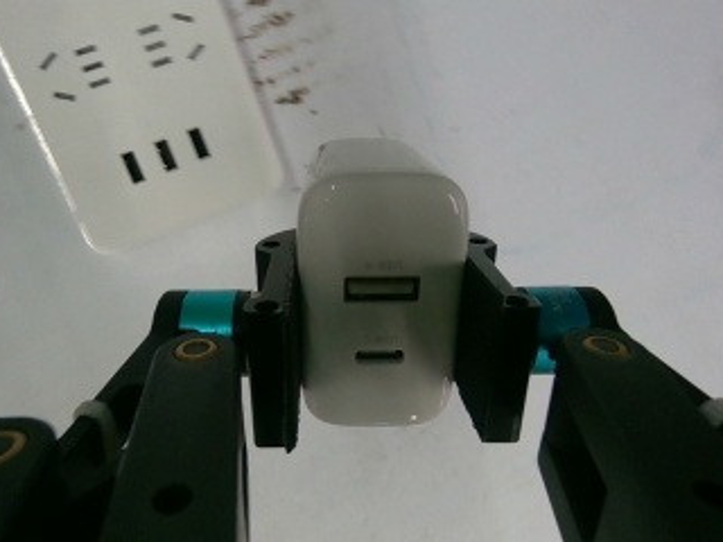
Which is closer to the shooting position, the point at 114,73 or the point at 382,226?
the point at 382,226

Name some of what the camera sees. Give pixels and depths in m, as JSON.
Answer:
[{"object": "white charger", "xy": [382, 281], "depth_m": 0.095}]

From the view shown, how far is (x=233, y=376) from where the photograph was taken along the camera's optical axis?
6.6 centimetres

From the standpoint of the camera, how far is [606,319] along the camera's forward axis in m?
0.092

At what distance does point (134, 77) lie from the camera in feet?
0.610

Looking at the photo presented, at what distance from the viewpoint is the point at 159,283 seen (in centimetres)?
22.6

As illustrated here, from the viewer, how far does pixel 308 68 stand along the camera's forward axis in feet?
0.762

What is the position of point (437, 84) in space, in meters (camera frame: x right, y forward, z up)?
(0.038, 0.252, 0.094)

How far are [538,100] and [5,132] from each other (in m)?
0.259

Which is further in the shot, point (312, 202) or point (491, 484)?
point (491, 484)

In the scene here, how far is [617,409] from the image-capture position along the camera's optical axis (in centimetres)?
6.3

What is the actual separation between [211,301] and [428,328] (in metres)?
0.042

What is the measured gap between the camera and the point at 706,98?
30.0 centimetres

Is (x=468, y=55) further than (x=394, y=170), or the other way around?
(x=468, y=55)

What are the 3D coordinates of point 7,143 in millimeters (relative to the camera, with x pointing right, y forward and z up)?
(-153, 199, 55)

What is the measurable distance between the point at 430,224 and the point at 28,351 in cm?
21.0

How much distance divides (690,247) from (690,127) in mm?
71

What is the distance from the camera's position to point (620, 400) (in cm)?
6.4
